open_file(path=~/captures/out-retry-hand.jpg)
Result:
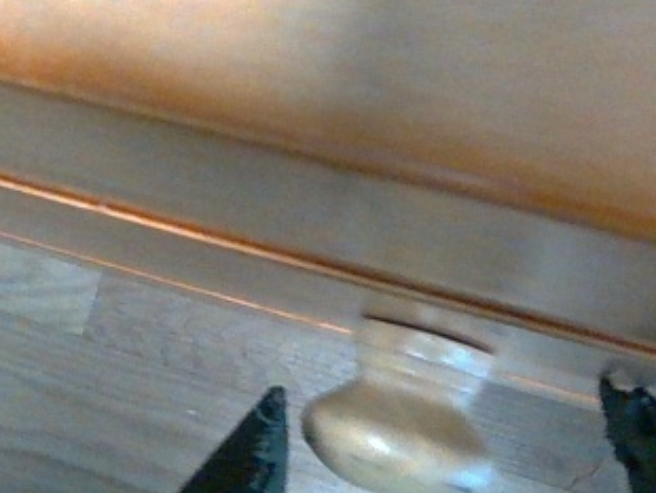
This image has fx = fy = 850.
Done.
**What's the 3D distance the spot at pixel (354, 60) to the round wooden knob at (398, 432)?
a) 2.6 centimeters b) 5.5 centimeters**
b

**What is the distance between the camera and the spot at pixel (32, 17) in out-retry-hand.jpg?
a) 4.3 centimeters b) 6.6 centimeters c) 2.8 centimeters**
b

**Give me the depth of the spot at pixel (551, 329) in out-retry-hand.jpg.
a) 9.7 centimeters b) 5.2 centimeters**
a

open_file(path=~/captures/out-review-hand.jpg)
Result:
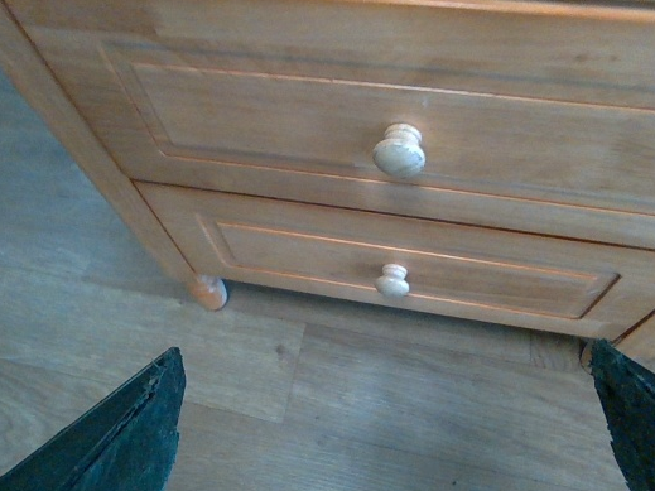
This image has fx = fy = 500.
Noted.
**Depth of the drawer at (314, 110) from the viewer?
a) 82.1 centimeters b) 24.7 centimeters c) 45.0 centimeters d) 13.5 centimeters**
b

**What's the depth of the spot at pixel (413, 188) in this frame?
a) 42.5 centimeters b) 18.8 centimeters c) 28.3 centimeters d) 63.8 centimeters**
c

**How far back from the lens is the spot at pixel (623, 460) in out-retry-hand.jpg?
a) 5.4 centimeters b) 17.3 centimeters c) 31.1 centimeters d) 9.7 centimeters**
d

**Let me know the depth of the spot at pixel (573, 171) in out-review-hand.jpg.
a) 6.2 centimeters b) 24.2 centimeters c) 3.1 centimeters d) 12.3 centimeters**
b

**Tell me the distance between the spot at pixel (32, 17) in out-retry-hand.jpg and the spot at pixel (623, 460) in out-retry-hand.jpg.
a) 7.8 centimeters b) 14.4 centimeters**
a

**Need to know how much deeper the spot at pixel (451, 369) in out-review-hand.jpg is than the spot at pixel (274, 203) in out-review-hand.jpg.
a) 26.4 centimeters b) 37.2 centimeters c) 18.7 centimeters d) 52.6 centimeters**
c

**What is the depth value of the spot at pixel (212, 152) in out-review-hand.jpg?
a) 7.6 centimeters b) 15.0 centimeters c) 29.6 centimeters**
c

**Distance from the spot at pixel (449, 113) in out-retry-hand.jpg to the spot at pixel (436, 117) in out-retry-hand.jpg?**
0.1 centimeters

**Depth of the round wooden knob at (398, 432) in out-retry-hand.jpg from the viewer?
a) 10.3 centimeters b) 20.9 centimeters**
a

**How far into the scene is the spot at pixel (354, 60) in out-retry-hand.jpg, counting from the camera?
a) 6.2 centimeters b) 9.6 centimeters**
a

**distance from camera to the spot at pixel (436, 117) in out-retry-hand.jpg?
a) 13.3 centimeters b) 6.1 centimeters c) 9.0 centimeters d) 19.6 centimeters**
b

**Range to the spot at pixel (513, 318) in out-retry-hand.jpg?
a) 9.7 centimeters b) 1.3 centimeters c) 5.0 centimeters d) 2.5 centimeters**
a

